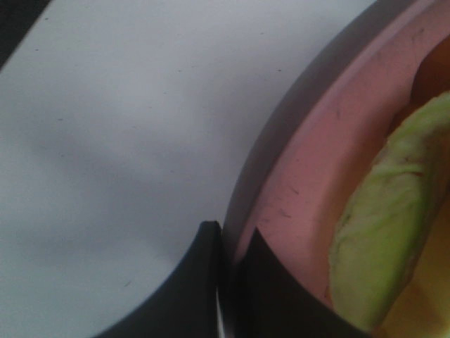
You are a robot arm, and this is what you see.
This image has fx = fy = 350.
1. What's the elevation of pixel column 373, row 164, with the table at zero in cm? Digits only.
12.3
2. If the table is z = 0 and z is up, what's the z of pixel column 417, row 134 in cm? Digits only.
12.7
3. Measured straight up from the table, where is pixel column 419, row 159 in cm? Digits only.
12.9
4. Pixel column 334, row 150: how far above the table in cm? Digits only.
12.0
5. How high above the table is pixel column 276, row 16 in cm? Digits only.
0.0
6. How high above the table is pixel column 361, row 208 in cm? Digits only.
12.6
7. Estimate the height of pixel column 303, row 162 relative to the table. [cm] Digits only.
12.1
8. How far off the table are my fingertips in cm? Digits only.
11.7
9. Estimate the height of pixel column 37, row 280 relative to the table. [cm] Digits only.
0.0
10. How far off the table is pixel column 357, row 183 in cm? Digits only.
12.1
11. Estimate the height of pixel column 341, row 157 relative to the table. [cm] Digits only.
12.0
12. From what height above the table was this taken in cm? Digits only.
21.1
